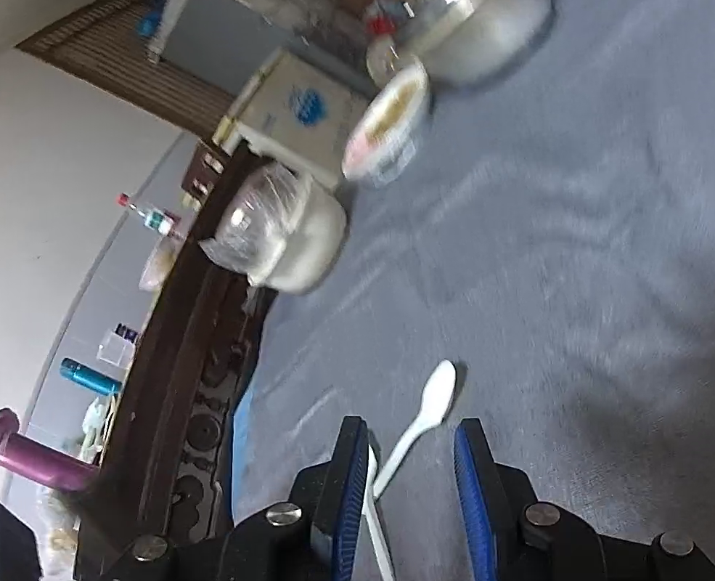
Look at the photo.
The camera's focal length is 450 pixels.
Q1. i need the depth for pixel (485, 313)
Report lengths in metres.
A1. approximately 0.30 m

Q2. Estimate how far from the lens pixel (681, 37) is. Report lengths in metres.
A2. approximately 0.23 m

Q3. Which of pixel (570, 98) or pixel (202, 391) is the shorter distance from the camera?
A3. pixel (570, 98)

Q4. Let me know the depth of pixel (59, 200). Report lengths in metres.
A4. approximately 1.75 m

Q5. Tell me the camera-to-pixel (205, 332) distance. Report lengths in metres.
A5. approximately 0.74 m

